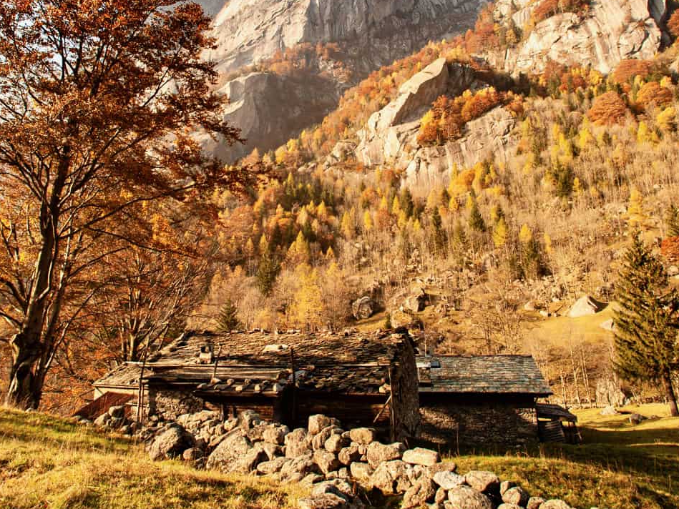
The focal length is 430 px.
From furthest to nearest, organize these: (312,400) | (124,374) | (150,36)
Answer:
(124,374)
(312,400)
(150,36)

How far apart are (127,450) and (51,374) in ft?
55.2

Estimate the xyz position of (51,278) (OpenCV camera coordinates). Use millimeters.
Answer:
(-8136, 681, 11238)

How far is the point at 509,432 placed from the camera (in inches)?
920

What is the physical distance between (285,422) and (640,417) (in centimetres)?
2917

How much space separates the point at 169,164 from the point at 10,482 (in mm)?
7928

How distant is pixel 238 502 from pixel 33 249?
1323 cm

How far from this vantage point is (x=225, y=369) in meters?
16.1

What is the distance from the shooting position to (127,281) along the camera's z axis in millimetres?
12815

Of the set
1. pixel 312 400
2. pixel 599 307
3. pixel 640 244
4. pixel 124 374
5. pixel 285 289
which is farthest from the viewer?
pixel 285 289

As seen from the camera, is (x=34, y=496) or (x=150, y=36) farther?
(x=150, y=36)

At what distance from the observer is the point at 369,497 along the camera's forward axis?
7.90 meters

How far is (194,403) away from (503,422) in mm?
15981

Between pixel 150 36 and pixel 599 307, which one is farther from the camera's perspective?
pixel 599 307

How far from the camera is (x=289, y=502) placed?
21.3ft

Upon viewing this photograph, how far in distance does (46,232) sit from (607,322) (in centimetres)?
6389

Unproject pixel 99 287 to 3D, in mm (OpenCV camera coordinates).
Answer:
(-7371, 996, 12350)

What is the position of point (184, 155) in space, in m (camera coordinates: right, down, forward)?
(-4.30, -2.68, 11.28)

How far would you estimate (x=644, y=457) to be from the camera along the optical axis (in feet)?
57.2

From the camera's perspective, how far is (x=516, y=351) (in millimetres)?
55967

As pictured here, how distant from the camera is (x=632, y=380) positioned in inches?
1607

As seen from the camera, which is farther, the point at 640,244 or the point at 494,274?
the point at 494,274

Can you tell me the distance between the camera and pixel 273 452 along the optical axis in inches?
359
